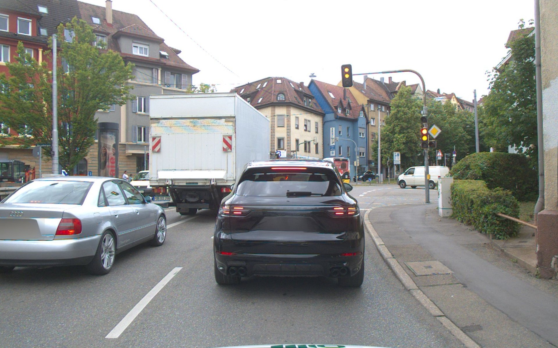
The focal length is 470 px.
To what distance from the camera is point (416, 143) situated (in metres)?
64.0

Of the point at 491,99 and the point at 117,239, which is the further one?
the point at 491,99

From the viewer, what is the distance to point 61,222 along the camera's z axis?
19.9ft

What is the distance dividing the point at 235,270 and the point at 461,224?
7.37 m

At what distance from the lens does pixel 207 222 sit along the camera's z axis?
1376cm

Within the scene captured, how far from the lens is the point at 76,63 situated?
27770 millimetres

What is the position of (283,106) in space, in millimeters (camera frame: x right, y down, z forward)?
(6, -9118, 69345)

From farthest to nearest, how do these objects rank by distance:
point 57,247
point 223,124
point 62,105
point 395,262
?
1. point 62,105
2. point 223,124
3. point 395,262
4. point 57,247

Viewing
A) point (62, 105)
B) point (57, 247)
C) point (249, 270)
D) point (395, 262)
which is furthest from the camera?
point (62, 105)

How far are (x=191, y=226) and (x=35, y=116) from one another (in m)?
20.0

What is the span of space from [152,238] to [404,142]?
59.1m

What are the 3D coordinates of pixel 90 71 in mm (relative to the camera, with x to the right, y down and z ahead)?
(-13361, -6608, 32488)

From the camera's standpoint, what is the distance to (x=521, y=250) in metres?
7.35

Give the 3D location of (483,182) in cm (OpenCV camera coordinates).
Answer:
(538, 30, 1260)

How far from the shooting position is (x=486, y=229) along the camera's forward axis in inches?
368

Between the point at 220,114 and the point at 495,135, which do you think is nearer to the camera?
the point at 220,114

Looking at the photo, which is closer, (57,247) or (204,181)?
(57,247)

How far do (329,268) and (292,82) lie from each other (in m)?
72.0

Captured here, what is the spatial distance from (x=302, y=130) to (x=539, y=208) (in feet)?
217

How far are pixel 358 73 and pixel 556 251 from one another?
17241 millimetres

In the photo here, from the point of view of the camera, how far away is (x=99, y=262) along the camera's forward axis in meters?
6.53

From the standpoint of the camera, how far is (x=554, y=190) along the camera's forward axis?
635 cm

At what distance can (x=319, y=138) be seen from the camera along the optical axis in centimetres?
7795
